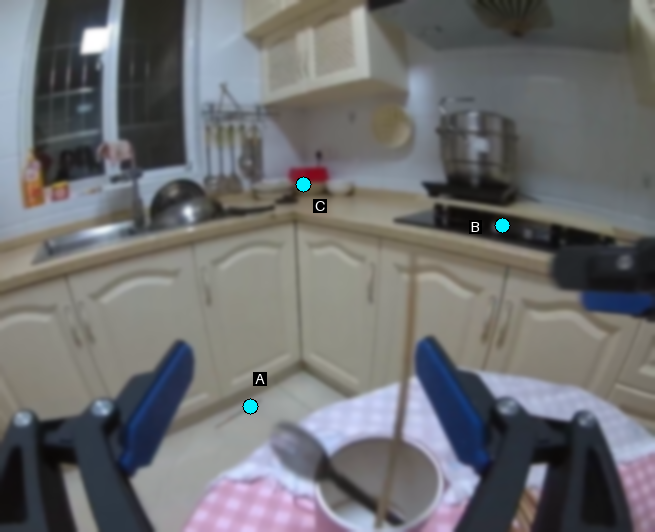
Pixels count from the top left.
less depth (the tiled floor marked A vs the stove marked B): the stove
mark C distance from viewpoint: 165.8 centimetres
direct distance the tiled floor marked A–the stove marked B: 118.6 centimetres
